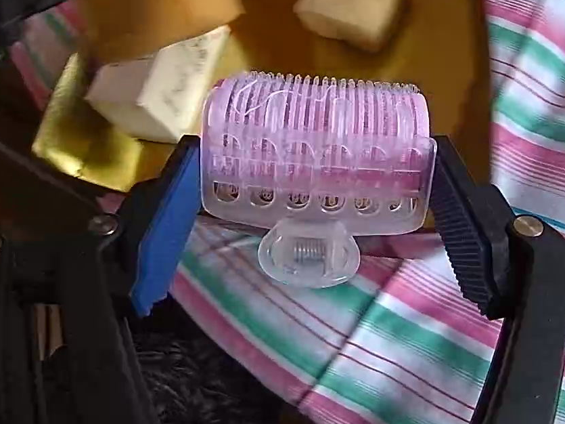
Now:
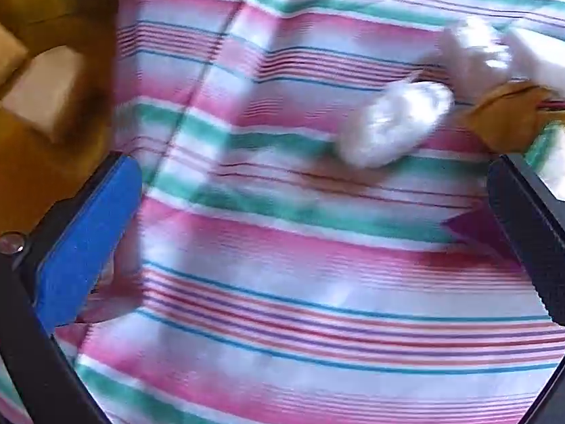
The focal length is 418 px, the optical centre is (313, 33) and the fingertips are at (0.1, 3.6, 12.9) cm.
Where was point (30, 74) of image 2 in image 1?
out of view
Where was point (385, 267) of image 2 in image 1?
out of view
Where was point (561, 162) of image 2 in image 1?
out of view
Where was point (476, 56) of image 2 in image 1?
out of view
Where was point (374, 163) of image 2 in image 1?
out of view
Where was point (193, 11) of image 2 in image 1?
out of view
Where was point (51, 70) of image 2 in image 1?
out of view
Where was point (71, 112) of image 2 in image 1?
[395, 19]
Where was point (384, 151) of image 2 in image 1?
out of view
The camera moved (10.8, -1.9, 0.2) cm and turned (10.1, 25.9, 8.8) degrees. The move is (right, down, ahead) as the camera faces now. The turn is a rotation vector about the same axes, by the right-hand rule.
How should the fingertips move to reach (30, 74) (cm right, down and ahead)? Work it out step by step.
In image 1: out of view, so can't triangulate
Depth by eye ≈ 25.3 cm
Right of the camera ≈ -20.6 cm
Down from the camera ≈ 3.0 cm
Offset = (right, down, depth) - fingertips = (-20.6, 3.0, 25.3) - (0.1, 3.6, 12.9) = (-20.7, -0.6, 12.4) cm
Between the fingers? no
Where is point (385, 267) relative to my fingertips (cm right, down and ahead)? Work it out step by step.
In image 1: out of view, so can't triangulate
Depth by eye ≈ 19.9 cm
Right of the camera ≈ 3.9 cm
Down from the camera ≈ 12.7 cm
Offset = (right, down, depth) - fingertips = (3.9, 12.7, 19.9) - (0.1, 3.6, 12.9) = (3.8, 9.1, 7.0) cm
Between the fingers? no
